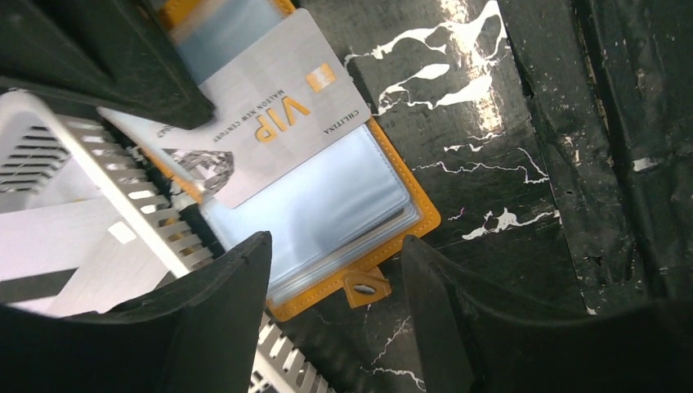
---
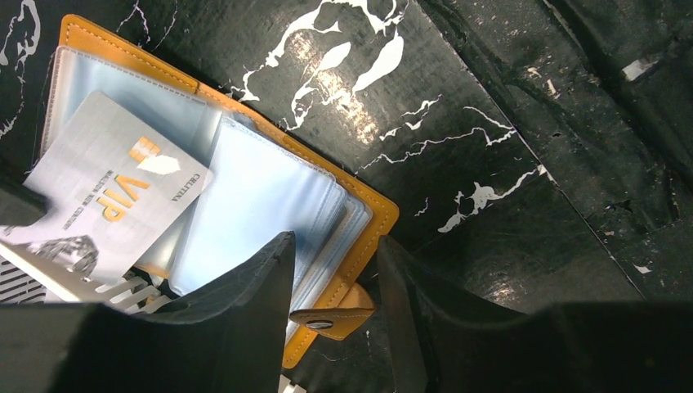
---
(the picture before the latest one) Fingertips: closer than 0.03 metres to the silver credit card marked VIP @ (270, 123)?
No.
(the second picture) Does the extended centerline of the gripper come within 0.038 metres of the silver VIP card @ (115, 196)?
No.
